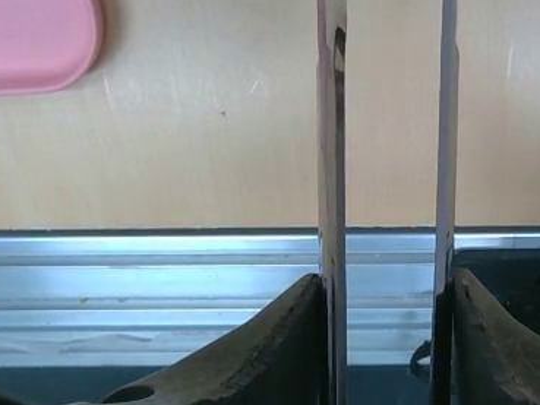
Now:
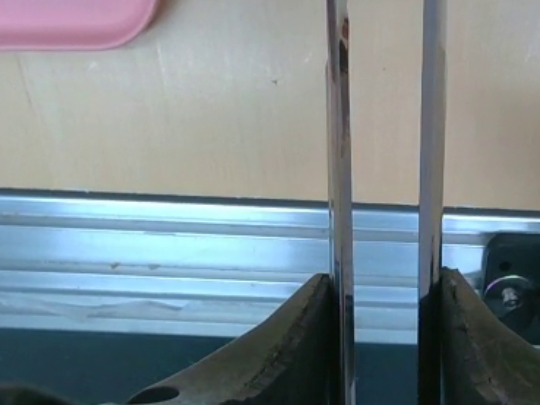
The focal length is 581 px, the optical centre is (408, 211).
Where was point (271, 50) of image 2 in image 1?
[216, 82]
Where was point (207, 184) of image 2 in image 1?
[165, 217]
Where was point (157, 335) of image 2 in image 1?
[130, 367]
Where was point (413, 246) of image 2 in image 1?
[374, 267]
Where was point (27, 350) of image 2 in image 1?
[3, 387]
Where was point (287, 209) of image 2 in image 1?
[247, 237]
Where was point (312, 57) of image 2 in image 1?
[257, 87]
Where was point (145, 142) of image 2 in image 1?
[101, 179]
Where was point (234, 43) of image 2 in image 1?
[180, 77]
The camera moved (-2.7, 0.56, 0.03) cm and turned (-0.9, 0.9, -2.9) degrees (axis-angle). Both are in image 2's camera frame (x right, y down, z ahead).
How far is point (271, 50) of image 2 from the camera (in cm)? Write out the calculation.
Same point in image 1: (216, 82)
Lens distortion: small
With the camera's turn undone = (216, 82) rotated by (0.9, -0.9, 2.9) degrees = (212, 62)
Disparity in x = 212 − 271 = -59 px
Pixels from centre = 212 − 408 = -196 px
Depth = (focal length × move right − pixels from centre × move ahead) ÷ disparity = (581 × (-2.7) − (-196) × 0.03) ÷ (-59) = (-1568.7 − (-5.88)) ÷ (-59) = -1562.82 ÷ (-59) = 26.5 cm
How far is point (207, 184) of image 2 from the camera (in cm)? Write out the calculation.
Same point in image 1: (165, 217)
Lens distortion: small
With the camera's turn undone = (165, 217) rotated by (0.9, -0.9, 2.9) degrees = (154, 195)
Disparity in x = 154 − 207 = -53 px
Pixels from centre = 154 − 408 = -254 px
Depth = (focal length × move right − pixels from centre × move ahead) ÷ disparity = (581 × (-2.7) − (-254) × 0.03) ÷ (-53) = (-1568.7 − (-7.62)) ÷ (-53) = -1561.08 ÷ (-53) = 29.5 cm
